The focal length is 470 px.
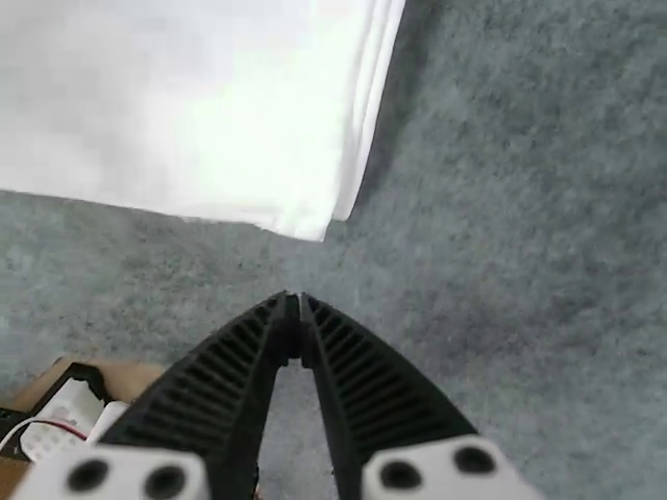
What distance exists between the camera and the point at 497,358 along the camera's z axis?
222mm

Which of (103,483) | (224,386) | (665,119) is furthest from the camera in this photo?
(665,119)

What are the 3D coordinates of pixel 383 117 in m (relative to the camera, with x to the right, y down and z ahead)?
(0.020, -0.046, 0.172)

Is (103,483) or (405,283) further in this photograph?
(405,283)

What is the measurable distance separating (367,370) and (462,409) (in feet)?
0.538

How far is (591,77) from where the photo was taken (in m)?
0.159

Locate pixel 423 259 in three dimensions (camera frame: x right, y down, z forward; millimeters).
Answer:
(40, 7, 199)

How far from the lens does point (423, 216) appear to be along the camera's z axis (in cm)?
18.9

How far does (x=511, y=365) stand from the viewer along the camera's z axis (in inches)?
8.78

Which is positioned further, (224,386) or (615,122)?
(615,122)

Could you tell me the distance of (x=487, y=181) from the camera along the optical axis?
0.590 feet

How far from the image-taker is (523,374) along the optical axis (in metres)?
0.225

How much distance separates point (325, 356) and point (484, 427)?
0.176 m

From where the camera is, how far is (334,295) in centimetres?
21.2

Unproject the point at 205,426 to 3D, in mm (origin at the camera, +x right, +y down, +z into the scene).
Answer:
(-22, 33, 85)

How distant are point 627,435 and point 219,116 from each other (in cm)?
24.9

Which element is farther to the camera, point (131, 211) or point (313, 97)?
point (131, 211)

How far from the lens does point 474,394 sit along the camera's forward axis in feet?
0.770

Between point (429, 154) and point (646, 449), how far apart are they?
200mm

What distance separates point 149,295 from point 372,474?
0.569ft

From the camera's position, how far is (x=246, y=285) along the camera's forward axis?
214 mm

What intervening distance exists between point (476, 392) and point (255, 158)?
0.155 metres

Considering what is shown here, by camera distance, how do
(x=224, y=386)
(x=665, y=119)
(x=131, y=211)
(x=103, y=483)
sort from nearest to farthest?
1. (x=103, y=483)
2. (x=224, y=386)
3. (x=665, y=119)
4. (x=131, y=211)
